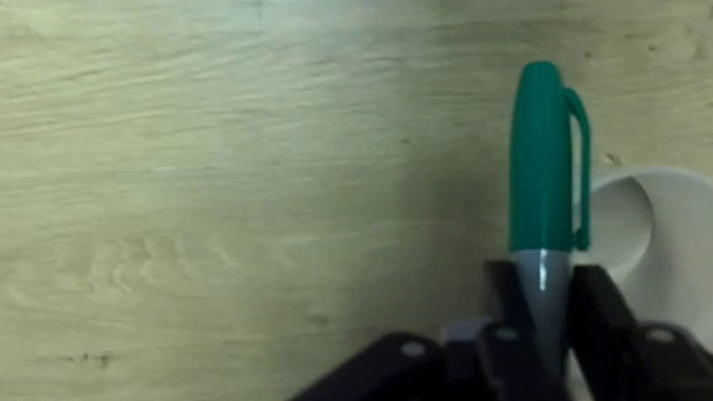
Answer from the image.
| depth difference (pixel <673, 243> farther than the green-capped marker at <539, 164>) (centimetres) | 20.3 |
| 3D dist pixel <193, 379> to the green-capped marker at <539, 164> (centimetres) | 29.9 |
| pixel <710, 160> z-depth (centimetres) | 37.5 |
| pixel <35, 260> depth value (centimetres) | 38.0 |
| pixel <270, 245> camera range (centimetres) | 38.0 |
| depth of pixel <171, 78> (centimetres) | 35.4 |
